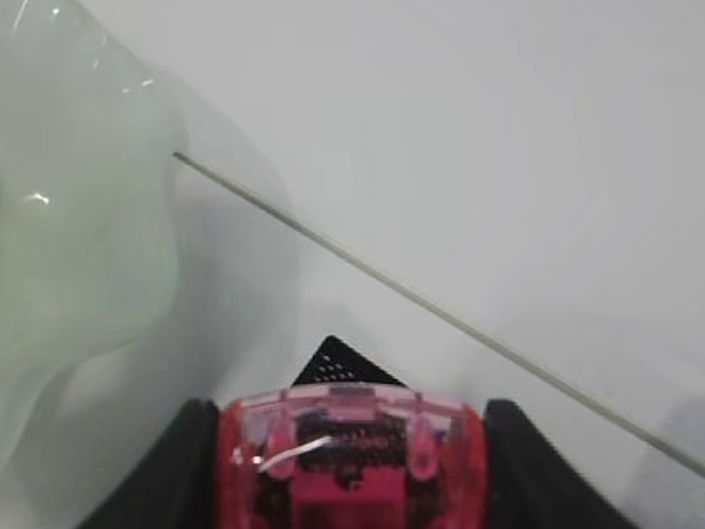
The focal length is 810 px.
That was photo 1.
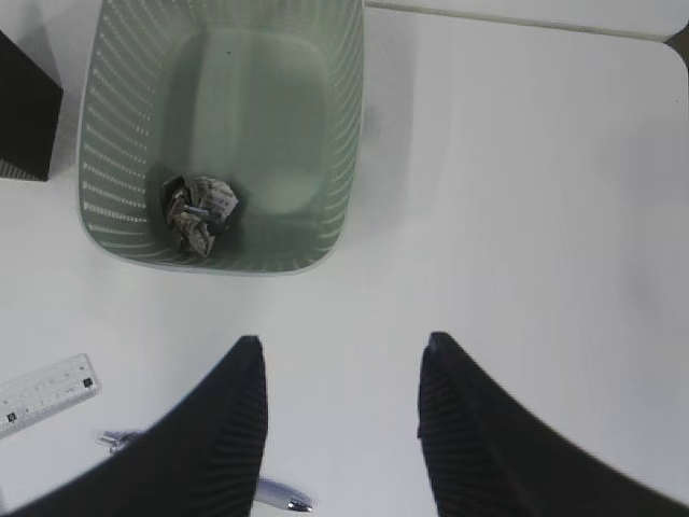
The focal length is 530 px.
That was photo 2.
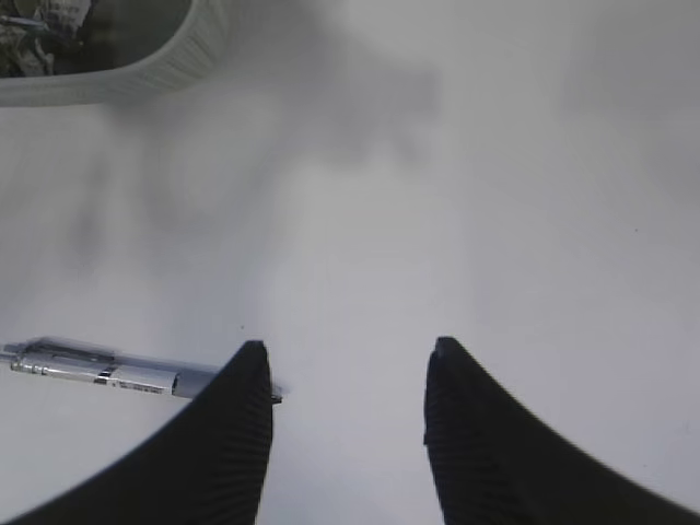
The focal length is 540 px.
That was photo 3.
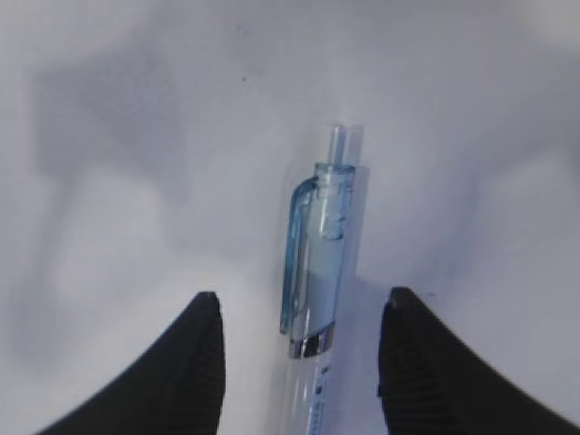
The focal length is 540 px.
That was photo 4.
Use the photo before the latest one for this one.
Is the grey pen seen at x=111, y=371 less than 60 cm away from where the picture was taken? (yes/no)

Yes

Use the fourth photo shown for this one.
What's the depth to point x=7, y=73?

From where the picture was taken, point x=7, y=73 is about 14.7 cm away.

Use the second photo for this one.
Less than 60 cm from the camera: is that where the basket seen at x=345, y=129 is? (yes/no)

Yes

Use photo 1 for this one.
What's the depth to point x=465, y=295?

Point x=465, y=295 has a depth from the camera of 32.0 cm.

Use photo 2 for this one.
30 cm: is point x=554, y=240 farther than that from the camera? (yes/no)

Yes

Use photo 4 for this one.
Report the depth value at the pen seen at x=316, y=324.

The pen seen at x=316, y=324 has a depth from the camera of 14.6 cm.

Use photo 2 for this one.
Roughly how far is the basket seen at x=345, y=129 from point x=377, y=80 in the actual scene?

Between the basket seen at x=345, y=129 and point x=377, y=80, the distance is 6.7 cm.

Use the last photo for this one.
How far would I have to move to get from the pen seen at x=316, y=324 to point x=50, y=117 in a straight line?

From the pen seen at x=316, y=324 to point x=50, y=117 it is 9.1 cm.

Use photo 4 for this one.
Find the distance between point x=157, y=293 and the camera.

Looking through the camera, point x=157, y=293 is about 15.6 cm away.

